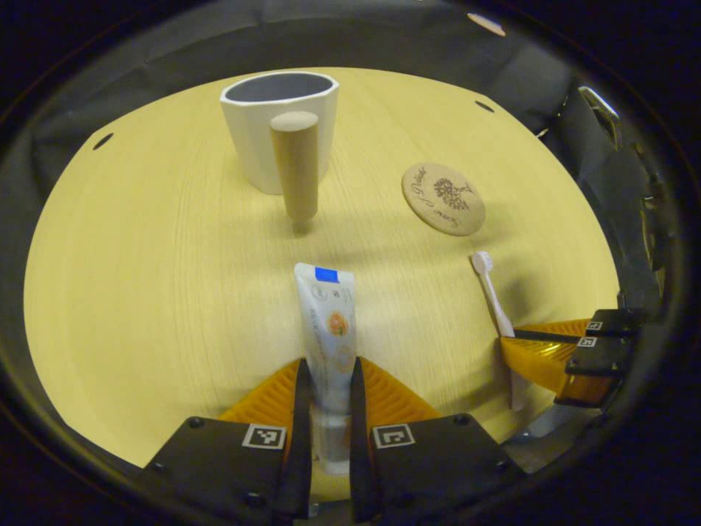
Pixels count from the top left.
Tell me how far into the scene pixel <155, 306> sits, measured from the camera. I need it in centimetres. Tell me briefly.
Pixel <155, 306> has a depth from the camera of 13.9cm.
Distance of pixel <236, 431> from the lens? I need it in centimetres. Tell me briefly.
Relative to the camera, pixel <236, 431> sits at a depth of 5.5cm.
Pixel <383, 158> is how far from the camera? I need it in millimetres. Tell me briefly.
From where the picture was taken, pixel <383, 158> is about 228mm away.
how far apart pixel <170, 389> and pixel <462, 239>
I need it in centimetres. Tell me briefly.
Straight-line distance, pixel <170, 389> to pixel <462, 239>: 30.1cm.
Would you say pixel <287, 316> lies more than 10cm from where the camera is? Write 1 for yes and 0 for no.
1
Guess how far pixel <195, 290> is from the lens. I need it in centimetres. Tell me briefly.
Looking through the camera, pixel <195, 290> is about 15.1cm away.
